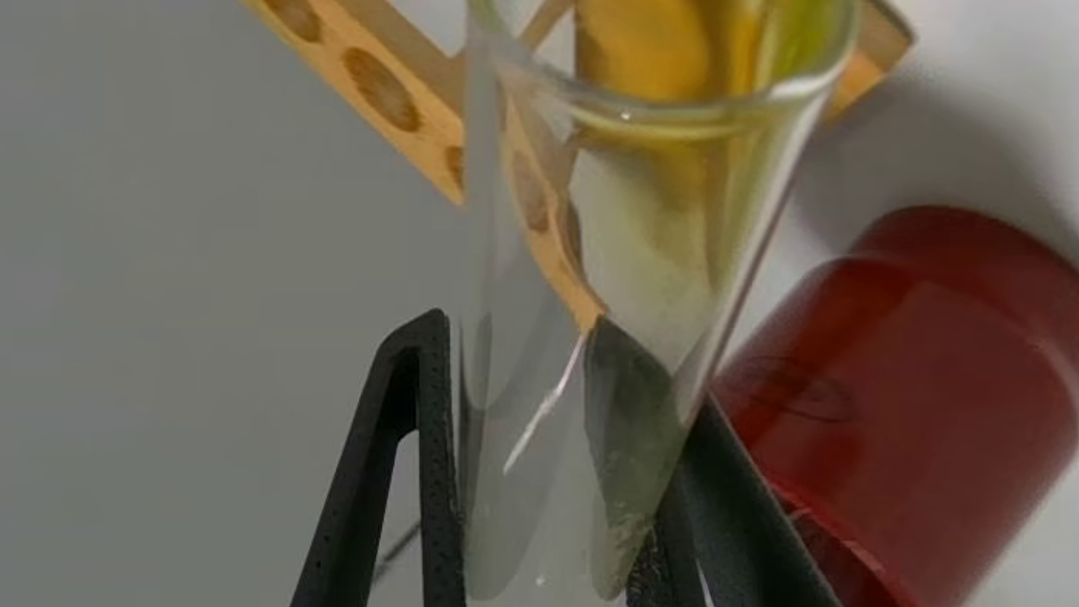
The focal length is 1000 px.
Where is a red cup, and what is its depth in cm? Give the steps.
Location: (911, 384)
Endpoints: (771, 316), (1038, 502)
Size in the image = √((1038 - 771)² + (502 - 316)²) = 325 px
Physical size ≈ 7.3 cm
Distance = focal length × physical size / size in the image = 1000 × 7.3 / 325 = 22.5 cm
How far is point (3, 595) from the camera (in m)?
0.384
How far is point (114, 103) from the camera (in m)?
0.412
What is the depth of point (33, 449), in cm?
39.2
